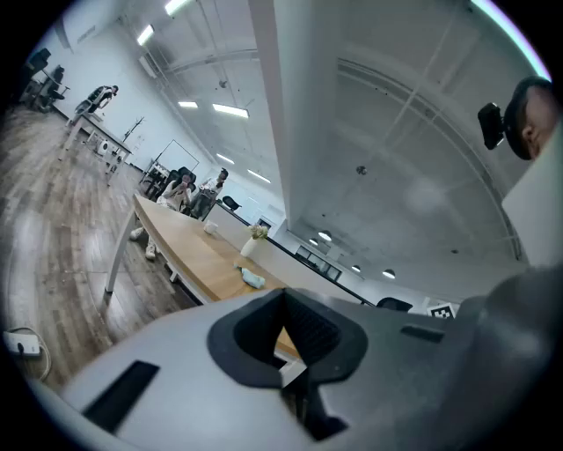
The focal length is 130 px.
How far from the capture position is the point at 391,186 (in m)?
2.551

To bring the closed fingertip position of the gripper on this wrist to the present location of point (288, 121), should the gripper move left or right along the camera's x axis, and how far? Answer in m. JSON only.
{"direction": "right", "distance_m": 0.077}

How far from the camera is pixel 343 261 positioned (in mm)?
6171

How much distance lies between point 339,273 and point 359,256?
1310 millimetres

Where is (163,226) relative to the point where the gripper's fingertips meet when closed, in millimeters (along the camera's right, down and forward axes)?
(-588, -36, 412)

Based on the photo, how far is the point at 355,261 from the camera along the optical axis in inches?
241.66

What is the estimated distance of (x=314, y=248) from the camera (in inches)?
244.08

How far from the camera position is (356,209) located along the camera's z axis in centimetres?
399.6

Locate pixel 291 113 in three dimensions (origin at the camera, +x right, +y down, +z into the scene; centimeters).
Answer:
(11.4, -128.6, 128.6)

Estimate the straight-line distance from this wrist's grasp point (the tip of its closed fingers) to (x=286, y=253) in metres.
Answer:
1.100

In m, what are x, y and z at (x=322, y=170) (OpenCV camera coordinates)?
(1.180, -1.540, 3.623)

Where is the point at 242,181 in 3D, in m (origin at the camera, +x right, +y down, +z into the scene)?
(-1.863, -1.995, 5.957)

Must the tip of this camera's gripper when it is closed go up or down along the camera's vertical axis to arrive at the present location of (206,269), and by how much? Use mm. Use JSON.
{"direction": "down", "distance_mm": 140}

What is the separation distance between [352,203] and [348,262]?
12.007ft

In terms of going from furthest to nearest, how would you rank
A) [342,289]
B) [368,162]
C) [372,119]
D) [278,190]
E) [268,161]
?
[278,190] > [268,161] > [368,162] > [372,119] > [342,289]

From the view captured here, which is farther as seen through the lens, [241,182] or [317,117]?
[241,182]

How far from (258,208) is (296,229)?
2.063 m

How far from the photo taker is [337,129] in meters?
2.329

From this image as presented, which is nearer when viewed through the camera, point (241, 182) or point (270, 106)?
point (270, 106)

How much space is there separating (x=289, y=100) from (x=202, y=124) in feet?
16.533

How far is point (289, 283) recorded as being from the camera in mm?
1120

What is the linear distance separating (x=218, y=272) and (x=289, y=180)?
2.384 meters

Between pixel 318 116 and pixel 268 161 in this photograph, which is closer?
pixel 318 116

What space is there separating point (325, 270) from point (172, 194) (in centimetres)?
636.5

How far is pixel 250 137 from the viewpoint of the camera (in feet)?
12.562

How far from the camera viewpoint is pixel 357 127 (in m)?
2.015

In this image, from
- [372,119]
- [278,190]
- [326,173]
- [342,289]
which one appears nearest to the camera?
[342,289]
